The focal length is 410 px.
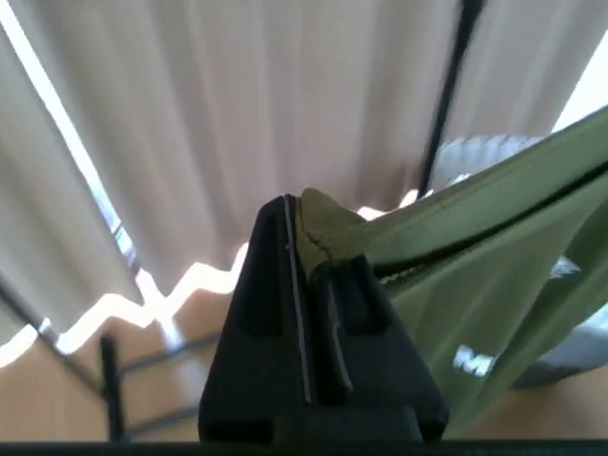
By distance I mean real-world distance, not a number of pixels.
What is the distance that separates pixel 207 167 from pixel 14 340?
69.4cm

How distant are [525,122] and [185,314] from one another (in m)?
1.043

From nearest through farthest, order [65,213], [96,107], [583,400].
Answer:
1. [96,107]
2. [65,213]
3. [583,400]

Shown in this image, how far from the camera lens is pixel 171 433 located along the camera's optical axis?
35.56 inches

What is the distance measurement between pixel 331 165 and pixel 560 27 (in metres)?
0.587

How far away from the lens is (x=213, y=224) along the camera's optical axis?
0.992 meters

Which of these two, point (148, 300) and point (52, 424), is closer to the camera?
point (52, 424)

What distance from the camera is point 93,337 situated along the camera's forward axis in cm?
104.6

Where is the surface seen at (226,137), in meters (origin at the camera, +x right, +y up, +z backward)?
(-0.162, 0.186, -0.838)

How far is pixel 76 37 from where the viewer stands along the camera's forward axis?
0.603 metres

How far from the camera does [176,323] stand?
107.7 centimetres

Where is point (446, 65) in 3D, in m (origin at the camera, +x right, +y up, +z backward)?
(0.273, 0.317, -0.828)

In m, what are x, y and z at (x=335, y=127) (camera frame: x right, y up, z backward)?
(0.066, 0.226, -0.935)

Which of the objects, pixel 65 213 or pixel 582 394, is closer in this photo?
pixel 65 213

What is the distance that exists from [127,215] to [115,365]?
0.403 meters

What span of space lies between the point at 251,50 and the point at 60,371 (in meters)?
0.898

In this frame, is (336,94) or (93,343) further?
(93,343)

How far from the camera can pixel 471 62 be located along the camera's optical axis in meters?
0.950

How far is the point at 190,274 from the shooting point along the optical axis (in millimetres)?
1078

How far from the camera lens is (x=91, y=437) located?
2.933ft

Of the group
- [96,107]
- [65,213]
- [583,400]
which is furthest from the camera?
[583,400]

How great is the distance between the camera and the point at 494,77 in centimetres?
100.7

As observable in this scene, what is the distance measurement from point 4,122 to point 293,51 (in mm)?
517
